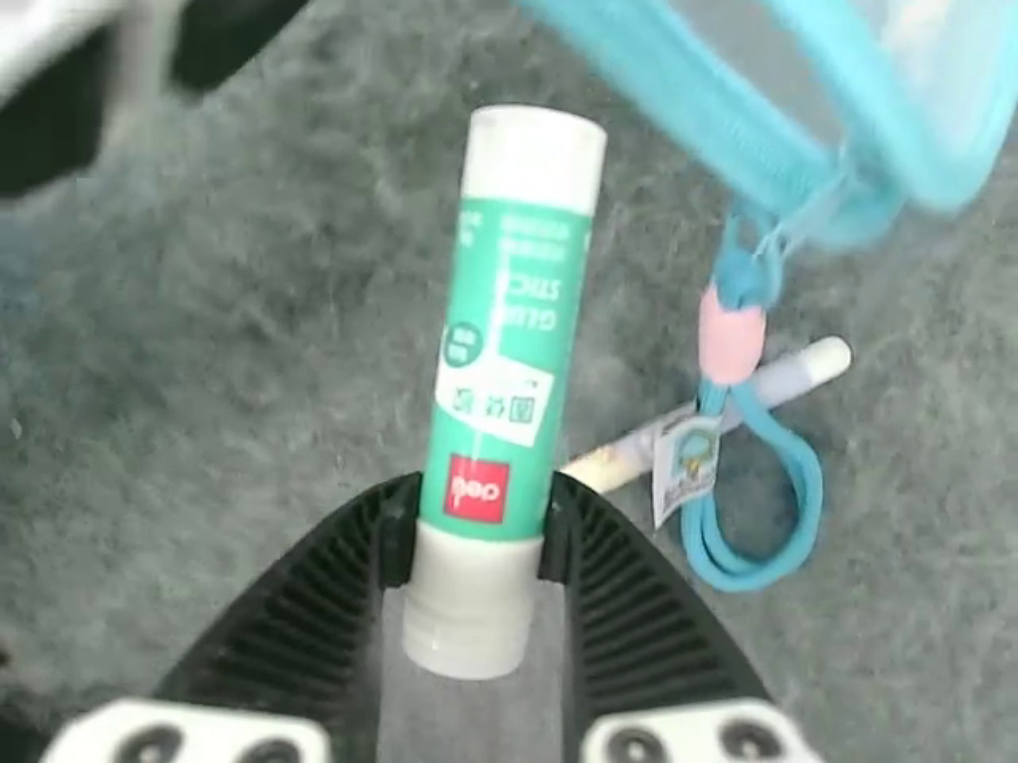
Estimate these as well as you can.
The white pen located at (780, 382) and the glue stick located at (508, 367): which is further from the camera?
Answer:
The white pen.
